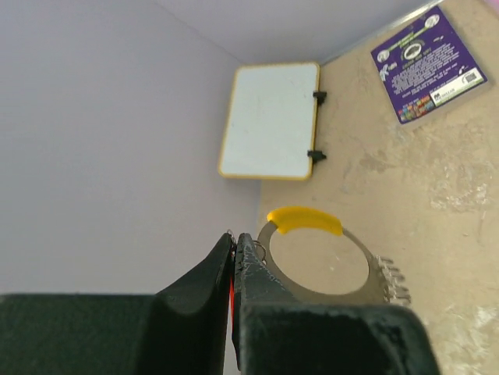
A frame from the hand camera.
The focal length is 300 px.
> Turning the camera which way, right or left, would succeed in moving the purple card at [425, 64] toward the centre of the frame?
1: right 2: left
1: right
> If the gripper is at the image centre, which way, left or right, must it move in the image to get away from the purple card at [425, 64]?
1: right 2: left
2: left
